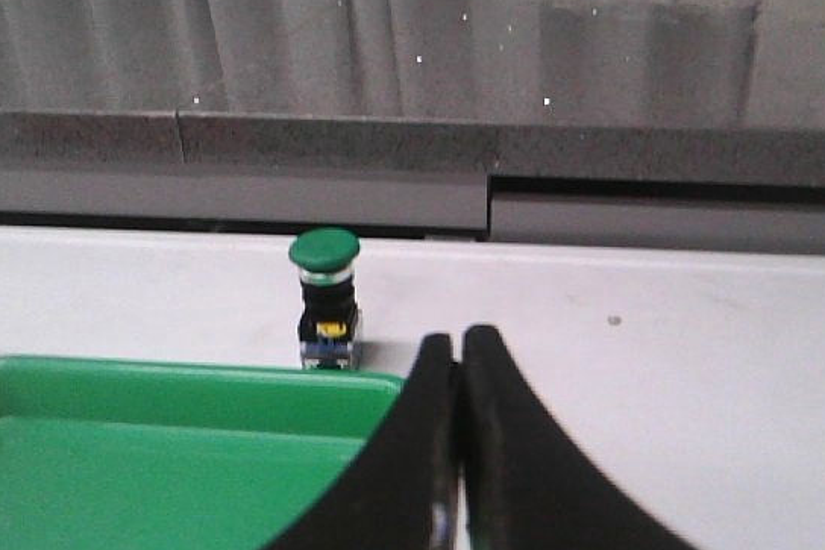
How far in front of the tool tip does the green button sit along the approach axis, ignoring sideways offset? Answer: About 260 millimetres along the axis.
how much do i slide the jaws over and up or down so they're lined up on the green tray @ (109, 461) Answer: Shift it 170 millimetres to the left and 182 millimetres down.
Do I correct left or right to get aligned with the green button? Answer: Pretty sure it's left.
Report the distance the green tray lies ahead of the fingertips along the gripper's heading. Answer: Approx. 194 millimetres.
